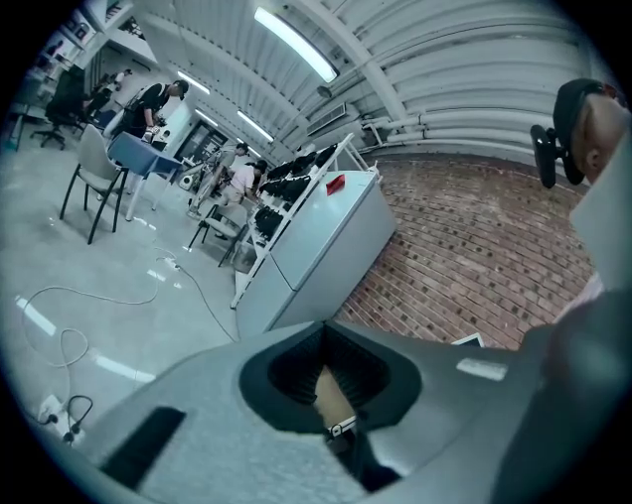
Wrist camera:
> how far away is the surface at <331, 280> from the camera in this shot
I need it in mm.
987
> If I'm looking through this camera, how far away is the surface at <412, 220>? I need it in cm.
112.5
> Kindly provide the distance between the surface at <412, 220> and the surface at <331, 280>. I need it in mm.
861
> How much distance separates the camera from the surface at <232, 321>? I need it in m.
1.158
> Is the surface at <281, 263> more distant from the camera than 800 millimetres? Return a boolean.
true
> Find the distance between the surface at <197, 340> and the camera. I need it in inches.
30.7
